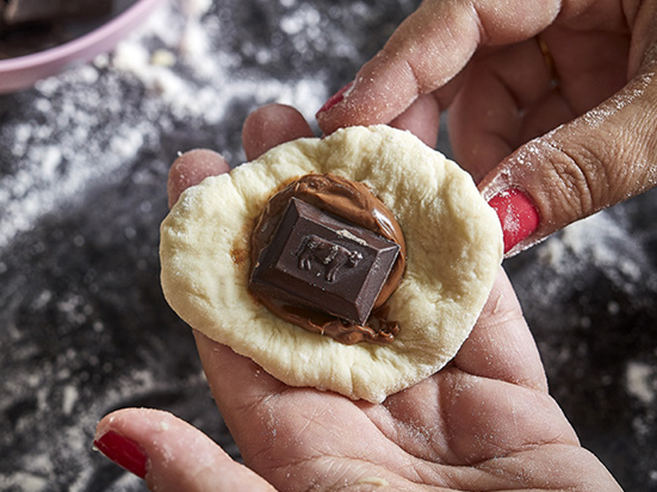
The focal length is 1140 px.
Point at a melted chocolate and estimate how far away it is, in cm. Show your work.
Position in the image: (336, 260)
Endpoints: (286, 184), (376, 342)
Span in pixels = sqrt((376 - 286)^2 + (342 - 184)^2) = 182 px
Actual span: about 3.9 cm
Distance = focal length * actual span / span in pixels = 1140 * 3.9 / 182 = 24.4 cm
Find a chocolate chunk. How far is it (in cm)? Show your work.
Position in the image: (323, 263)
Endpoints: (260, 254), (388, 276)
Span in pixels = sqrt((388 - 260)^2 + (276 - 254)^2) = 130 px
Actual span: about 2.7 cm
Distance = focal length * actual span / span in pixels = 1140 * 2.7 / 130 = 23.7 cm
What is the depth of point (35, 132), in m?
0.342
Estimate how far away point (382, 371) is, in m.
0.251
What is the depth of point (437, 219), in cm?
25.2
